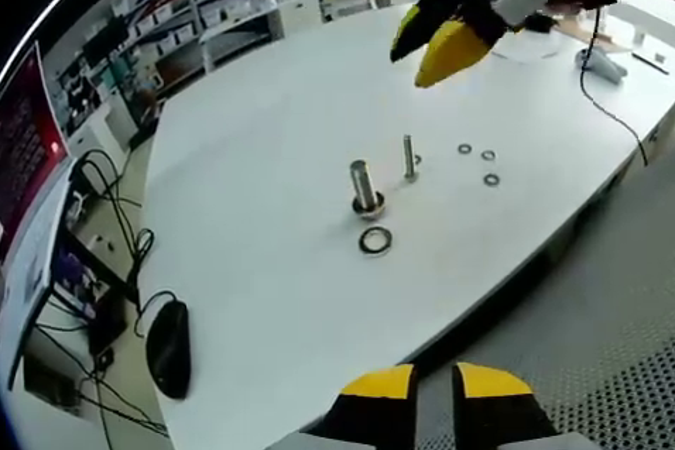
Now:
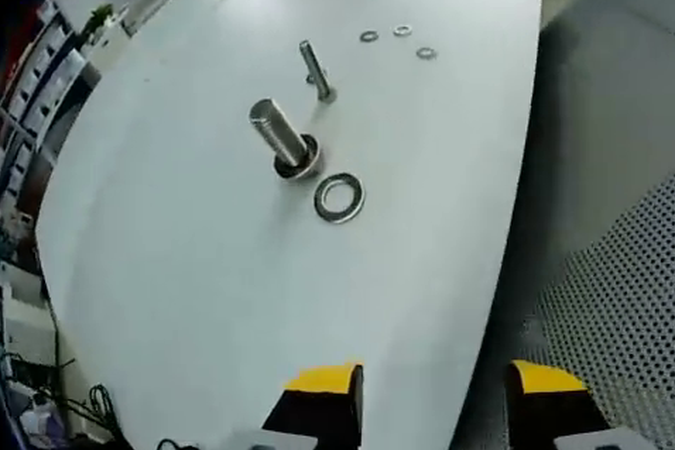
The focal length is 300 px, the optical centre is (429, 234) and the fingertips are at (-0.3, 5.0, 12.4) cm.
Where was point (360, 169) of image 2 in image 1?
[399, 233]
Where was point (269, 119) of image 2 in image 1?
[360, 173]
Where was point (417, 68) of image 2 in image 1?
[479, 188]
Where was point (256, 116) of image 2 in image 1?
[353, 167]
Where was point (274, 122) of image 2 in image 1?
[362, 176]
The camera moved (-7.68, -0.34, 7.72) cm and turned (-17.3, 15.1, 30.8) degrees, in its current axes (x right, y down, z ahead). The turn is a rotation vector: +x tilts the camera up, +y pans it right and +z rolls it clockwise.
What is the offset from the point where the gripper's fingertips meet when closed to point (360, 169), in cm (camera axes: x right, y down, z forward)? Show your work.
In image 1: (399, 233)
Lens distortion: small
Corrected for the turn = (399, 233) rotated by (17.3, -15.1, -30.8) degrees = (294, 181)
Disparity in x = 294 - 360 = -66 px
Pixels from centre = 294 - 429 = -135 px
Depth = (focal length * move right - pixels from centre * move ahead) / disparity = (300 * (-7.68) - (-135) * 7.72) / (-66) = (-2304 - (-1042.2)) / (-66) = -1261.8 / (-66) = 19.1 cm
Right of the camera ~ -4.6 cm
Down from the camera ~ -4.3 cm
Offset = (right, down, depth) - fingertips = (-4.6, -4.3, 19.1) - (-0.3, 5.0, 12.4) = (-4.3, -9.3, 6.7) cm
Would the fingertips close on that exact spot? no
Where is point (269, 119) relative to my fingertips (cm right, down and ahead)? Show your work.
In image 1: (360, 173)
Lens distortion: too large to triangulate
Depth ~ 14.1 cm
Right of the camera ~ -9.0 cm
Down from the camera ~ -6.4 cm
Offset = (right, down, depth) - fingertips = (-9.0, -6.4, 14.1) - (-0.3, 5.0, 12.4) = (-8.7, -11.4, 1.7) cm
Would the fingertips close on that exact spot? no
